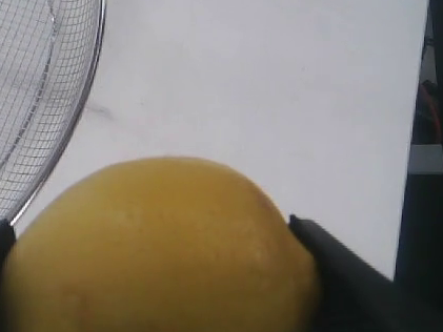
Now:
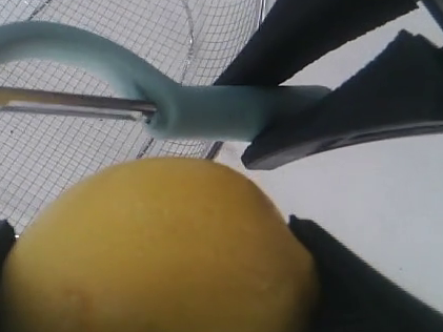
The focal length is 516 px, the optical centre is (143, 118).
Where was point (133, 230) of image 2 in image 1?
moved
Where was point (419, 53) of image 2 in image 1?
moved
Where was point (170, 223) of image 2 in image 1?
moved
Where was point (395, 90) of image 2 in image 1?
moved
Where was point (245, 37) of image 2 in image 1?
[93, 9]
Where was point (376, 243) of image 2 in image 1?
[234, 167]
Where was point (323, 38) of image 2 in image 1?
moved
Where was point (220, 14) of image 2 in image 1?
out of view
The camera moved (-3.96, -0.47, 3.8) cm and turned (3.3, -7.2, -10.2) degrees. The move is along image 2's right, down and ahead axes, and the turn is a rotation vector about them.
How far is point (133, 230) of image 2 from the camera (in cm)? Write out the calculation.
Match in image 1: it moved, so can't triangulate
Depth by eye ~ 8.7 cm
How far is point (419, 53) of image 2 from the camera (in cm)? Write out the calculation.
Match in image 1: it moved, so can't triangulate
Depth by eye ~ 13.6 cm
